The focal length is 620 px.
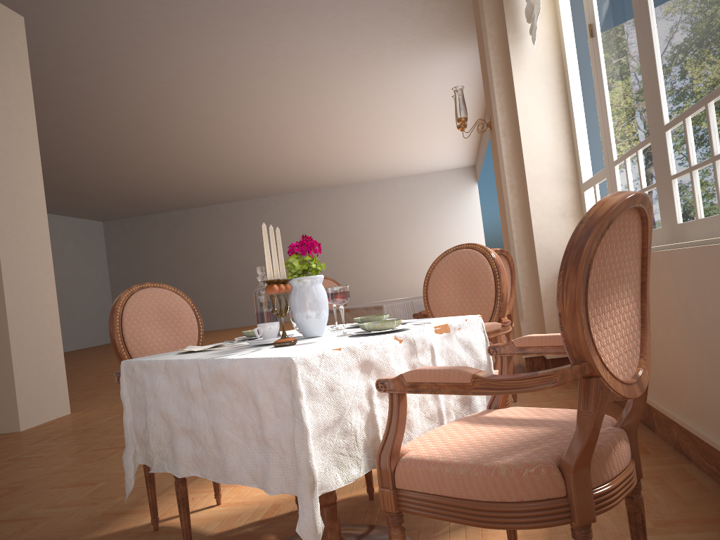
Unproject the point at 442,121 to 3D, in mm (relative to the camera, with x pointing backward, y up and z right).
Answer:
(-13007, 3246, 1723)

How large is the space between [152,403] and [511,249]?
11.2 ft

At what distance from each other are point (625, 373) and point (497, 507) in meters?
0.37

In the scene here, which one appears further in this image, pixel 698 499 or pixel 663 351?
pixel 663 351

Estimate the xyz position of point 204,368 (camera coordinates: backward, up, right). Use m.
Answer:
(-1.55, -0.22, -0.38)

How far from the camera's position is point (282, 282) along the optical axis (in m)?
1.69

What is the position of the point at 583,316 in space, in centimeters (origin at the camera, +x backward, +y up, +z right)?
(-112, -7, 40)

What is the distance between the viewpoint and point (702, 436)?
7.01 feet

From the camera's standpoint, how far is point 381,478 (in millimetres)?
1383

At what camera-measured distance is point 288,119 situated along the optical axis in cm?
1141

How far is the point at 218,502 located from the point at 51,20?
6.05m

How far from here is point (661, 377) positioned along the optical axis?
2559 millimetres

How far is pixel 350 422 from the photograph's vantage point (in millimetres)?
1424

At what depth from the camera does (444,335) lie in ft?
5.72

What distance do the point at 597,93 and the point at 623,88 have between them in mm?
477

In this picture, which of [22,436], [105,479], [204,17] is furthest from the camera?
[204,17]

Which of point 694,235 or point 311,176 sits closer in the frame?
point 694,235

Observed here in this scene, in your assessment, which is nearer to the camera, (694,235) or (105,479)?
(694,235)

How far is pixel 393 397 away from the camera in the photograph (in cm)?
135

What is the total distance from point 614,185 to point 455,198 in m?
15.6

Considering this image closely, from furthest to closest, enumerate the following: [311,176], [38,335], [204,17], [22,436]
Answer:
[311,176]
[204,17]
[38,335]
[22,436]

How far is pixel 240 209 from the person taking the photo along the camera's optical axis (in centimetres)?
1993

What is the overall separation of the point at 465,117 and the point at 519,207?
84 centimetres
